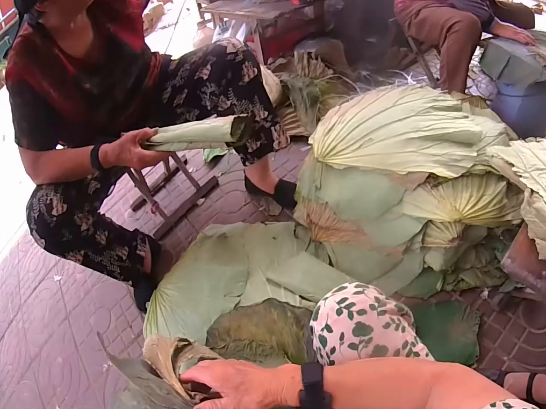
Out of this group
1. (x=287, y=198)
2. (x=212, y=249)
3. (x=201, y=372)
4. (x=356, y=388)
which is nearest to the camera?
(x=356, y=388)

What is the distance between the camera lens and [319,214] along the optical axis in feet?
2.813

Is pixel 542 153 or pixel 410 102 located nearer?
pixel 542 153

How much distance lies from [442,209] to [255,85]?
53.9 cm

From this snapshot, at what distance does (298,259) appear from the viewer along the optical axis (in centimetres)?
84.5

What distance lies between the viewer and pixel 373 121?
77.6cm

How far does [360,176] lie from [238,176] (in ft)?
1.904

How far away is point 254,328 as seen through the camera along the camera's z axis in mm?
676

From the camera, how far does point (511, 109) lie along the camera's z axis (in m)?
0.972

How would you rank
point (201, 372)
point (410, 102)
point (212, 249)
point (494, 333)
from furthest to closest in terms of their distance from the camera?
point (212, 249) > point (410, 102) > point (494, 333) > point (201, 372)

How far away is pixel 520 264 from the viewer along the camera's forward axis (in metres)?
0.414

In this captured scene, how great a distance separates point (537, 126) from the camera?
0.983 meters

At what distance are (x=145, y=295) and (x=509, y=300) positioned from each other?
1019mm

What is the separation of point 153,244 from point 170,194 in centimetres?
25.8

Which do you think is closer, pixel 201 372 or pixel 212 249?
pixel 201 372

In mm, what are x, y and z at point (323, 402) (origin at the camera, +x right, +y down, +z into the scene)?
(40, 215, 315)

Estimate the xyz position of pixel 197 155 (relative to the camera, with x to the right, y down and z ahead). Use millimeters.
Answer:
(-319, -196, 1329)

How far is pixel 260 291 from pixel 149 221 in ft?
2.021

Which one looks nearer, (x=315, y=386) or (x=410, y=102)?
(x=315, y=386)

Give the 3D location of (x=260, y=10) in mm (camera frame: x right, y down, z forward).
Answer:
(-119, -802, 1232)

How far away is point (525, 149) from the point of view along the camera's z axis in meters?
0.567

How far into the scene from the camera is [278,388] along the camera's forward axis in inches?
12.83

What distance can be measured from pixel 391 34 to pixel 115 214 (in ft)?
4.795
